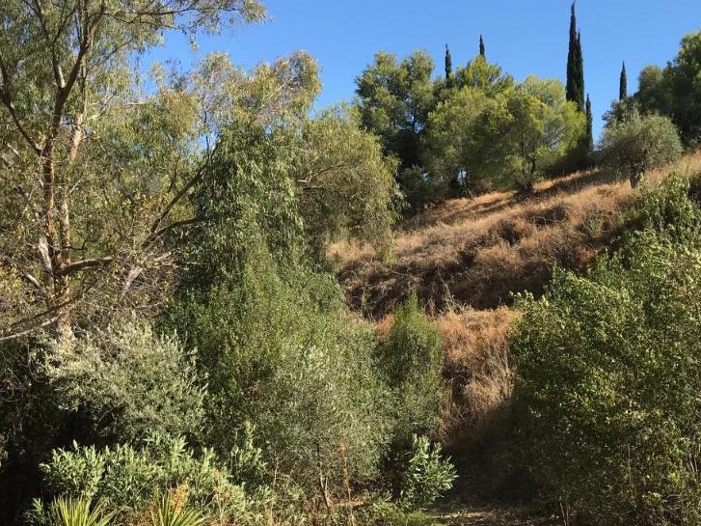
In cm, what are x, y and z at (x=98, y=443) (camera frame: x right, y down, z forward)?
(-312, 224, 849)

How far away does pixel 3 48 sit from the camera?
11350mm

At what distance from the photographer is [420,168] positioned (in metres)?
37.2

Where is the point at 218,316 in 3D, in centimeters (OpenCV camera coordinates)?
(-189, 76, 975)

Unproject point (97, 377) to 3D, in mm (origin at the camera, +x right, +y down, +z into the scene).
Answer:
(-2896, 1318, 7851)

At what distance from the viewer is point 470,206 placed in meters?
33.8

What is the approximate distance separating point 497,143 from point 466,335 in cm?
2002

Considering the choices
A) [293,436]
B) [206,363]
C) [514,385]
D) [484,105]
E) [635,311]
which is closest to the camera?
[635,311]

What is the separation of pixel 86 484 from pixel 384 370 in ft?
26.3

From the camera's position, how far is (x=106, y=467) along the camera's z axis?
6951mm

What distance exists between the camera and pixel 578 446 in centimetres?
655

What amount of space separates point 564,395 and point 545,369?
694 millimetres

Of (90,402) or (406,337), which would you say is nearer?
(90,402)

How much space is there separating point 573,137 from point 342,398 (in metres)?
30.3

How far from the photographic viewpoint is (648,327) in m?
6.12

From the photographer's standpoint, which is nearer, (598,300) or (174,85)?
(598,300)

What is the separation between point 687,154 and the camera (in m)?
22.8

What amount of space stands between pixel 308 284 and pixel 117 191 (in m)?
3.74

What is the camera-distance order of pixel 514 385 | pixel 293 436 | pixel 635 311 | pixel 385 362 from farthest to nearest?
pixel 385 362 > pixel 514 385 > pixel 293 436 > pixel 635 311

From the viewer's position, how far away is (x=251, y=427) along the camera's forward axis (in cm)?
748

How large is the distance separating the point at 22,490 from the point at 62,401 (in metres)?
1.52

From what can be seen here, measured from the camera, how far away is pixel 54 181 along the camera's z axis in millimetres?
9947

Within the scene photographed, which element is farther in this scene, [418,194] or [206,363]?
[418,194]
